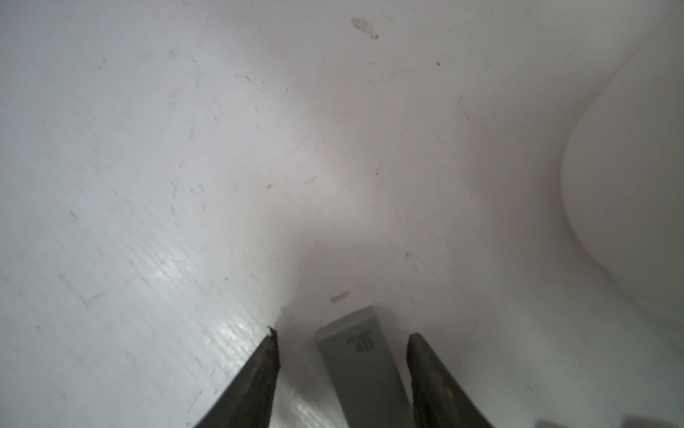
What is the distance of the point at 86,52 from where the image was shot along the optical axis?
0.315ft

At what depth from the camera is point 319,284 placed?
9.9 centimetres

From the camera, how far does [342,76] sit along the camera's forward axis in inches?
3.94

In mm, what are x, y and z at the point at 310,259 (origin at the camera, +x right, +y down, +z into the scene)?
(-12, 19, 98)

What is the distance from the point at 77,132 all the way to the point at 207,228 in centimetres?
6.2

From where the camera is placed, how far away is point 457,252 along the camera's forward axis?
0.101 m

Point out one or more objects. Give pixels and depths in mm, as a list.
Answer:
- grey eraser [361, 355]: 86 mm

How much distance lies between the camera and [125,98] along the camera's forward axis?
0.096 m

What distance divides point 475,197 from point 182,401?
142 mm

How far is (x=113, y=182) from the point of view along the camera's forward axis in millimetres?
95

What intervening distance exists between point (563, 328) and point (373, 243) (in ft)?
0.289

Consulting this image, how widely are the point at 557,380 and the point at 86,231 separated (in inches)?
7.92

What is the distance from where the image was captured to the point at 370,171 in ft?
0.327

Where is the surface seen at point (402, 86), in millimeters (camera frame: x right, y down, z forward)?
(26, -48, 101)

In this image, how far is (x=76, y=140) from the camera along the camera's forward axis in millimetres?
95
